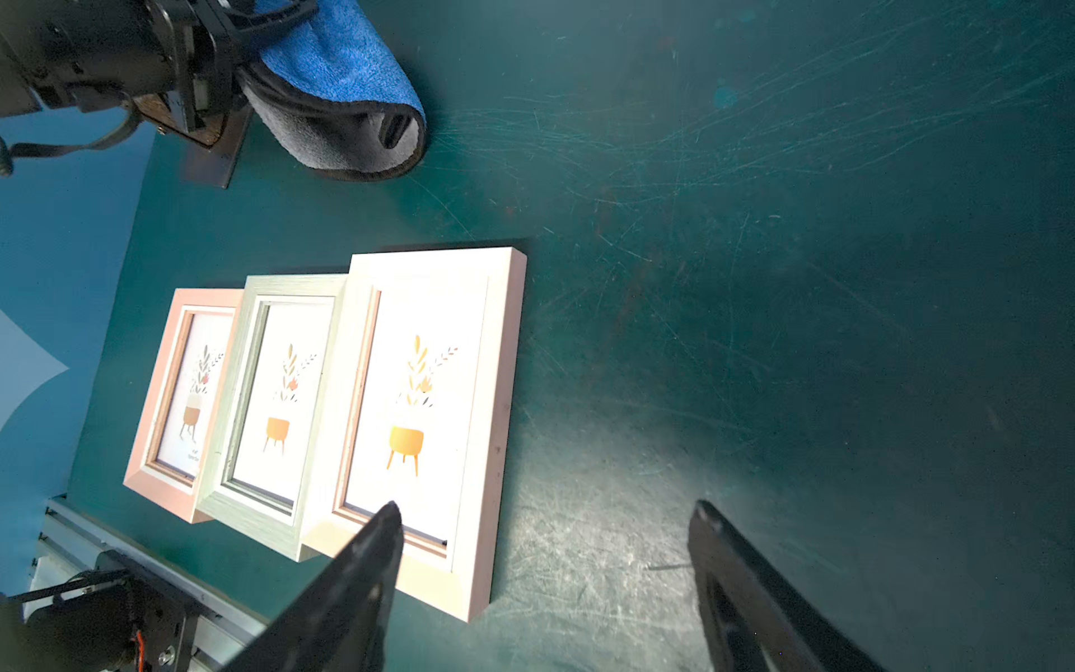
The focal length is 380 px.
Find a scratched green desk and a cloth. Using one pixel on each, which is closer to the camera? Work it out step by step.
Scratched green desk: pixel (757, 262), depth ≈ 18.9 cm
Cloth: pixel (344, 64), depth ≈ 26.0 cm
Compare the depths: 18.9 < 26.0
Closer to the camera: scratched green desk
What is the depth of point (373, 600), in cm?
8.2
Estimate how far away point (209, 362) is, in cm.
38.4
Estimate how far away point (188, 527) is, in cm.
35.6
